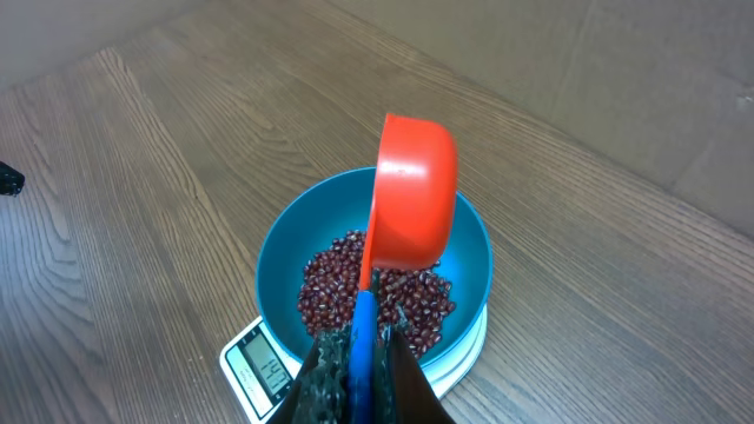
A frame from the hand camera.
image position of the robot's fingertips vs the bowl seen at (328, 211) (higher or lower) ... lower
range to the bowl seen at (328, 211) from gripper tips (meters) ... 0.244
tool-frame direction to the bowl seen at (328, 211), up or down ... down
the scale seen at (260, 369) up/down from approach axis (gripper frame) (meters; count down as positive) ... +0.184
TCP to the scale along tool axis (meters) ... 0.164
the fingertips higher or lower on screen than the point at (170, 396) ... higher
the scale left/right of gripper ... left
